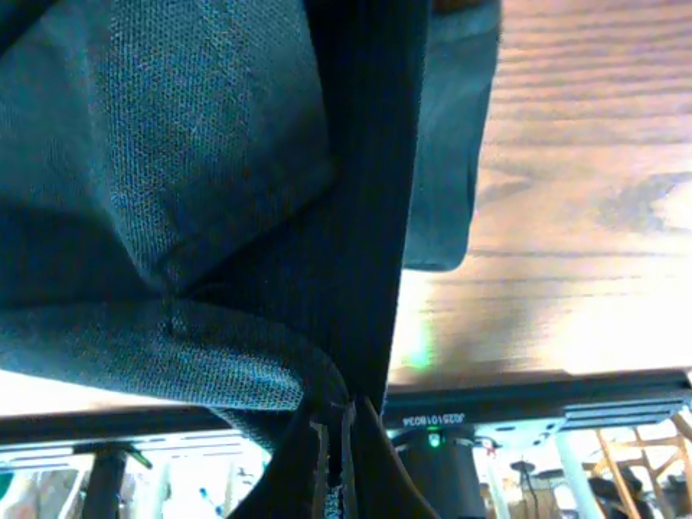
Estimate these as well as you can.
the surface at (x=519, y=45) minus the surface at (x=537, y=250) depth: -8.3 centimeters
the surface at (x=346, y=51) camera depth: 14.2 centimeters
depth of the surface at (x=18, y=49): 13.7 centimeters
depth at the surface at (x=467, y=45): 15.0 centimeters
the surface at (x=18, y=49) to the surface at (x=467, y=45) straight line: 13.8 centimeters
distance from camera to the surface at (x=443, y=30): 14.6 centimeters
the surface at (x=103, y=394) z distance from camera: 32.5 centimeters
